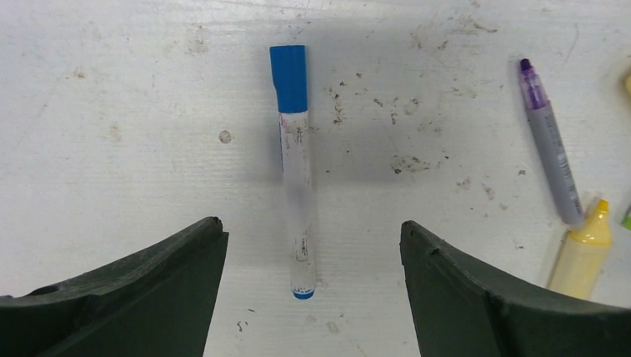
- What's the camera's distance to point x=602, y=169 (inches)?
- Approx. 7.9 inches
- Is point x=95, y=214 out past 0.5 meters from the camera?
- Nope
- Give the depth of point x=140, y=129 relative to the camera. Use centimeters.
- Approx. 19.4 centimeters
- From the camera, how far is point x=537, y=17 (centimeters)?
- Approx. 17.3 centimeters
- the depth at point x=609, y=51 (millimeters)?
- Approx. 178 millimeters
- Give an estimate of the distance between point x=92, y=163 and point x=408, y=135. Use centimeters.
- Approx. 17.5 centimeters
